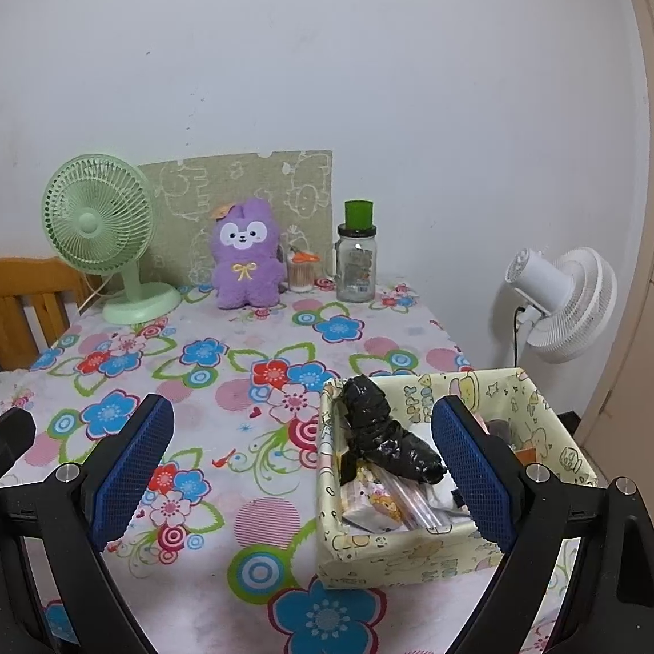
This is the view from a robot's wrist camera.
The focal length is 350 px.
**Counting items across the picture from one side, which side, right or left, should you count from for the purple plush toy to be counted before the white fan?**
Left

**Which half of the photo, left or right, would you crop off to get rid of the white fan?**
Right

